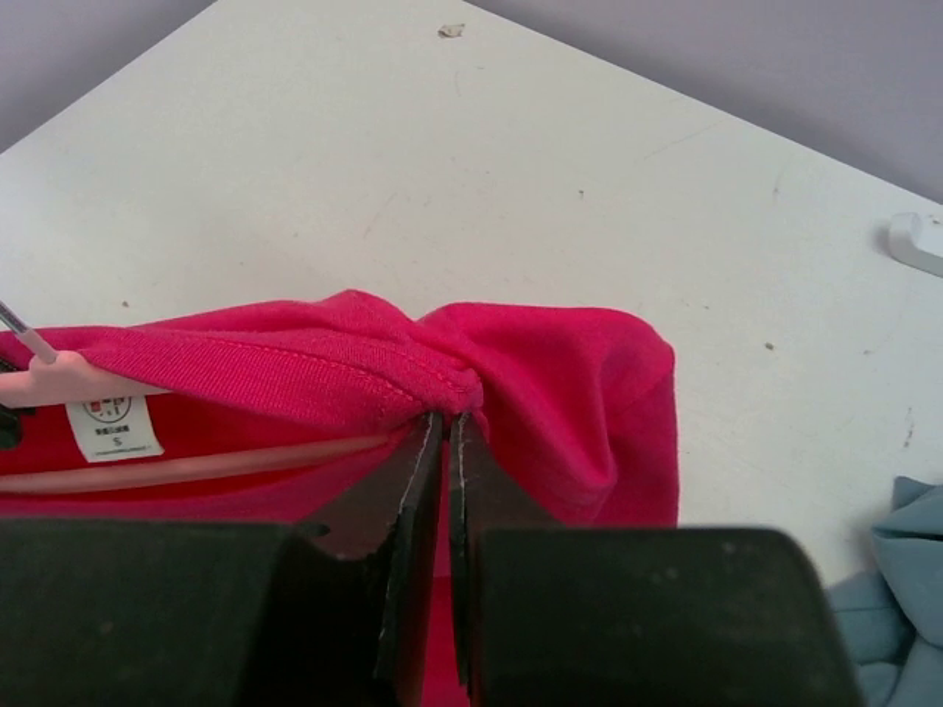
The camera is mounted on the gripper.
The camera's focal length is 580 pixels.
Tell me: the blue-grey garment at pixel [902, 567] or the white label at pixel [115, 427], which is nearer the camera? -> white label
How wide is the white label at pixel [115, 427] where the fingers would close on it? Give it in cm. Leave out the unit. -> 2.4
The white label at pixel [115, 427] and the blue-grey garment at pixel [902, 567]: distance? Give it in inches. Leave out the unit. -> 16.4
